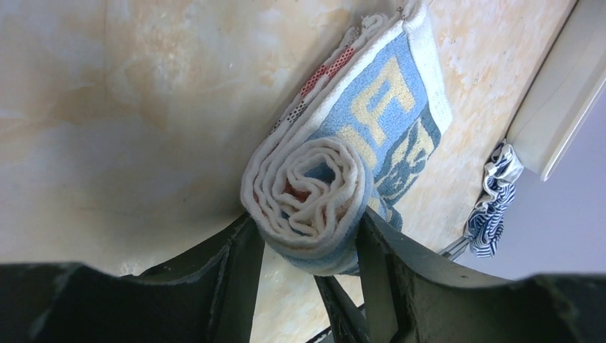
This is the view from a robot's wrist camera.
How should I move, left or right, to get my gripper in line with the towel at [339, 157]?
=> Looks like right.
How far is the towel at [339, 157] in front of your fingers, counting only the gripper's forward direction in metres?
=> 0.006 metres or so.
